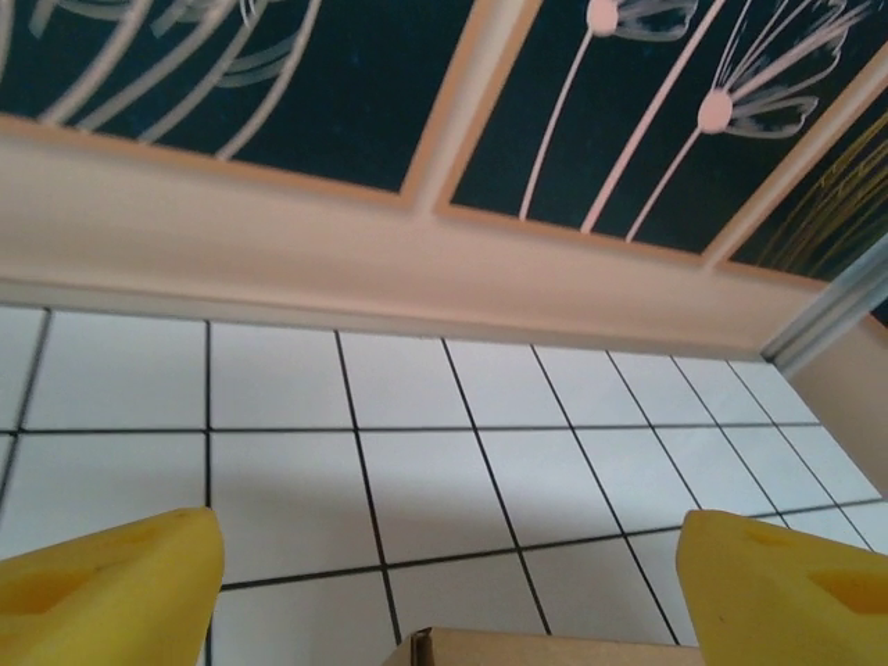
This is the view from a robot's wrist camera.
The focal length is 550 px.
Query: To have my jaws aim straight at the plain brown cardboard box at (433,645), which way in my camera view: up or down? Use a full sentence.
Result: Seen from the hand camera, aiming at the plain brown cardboard box calls for a shift down.
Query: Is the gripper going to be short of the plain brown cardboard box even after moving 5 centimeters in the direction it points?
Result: no
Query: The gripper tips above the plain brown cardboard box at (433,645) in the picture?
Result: Yes.
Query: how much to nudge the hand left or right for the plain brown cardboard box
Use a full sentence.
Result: Measured left/right from the fingertips, the plain brown cardboard box sits 0.4 centimeters left.
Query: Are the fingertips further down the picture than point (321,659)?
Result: No.
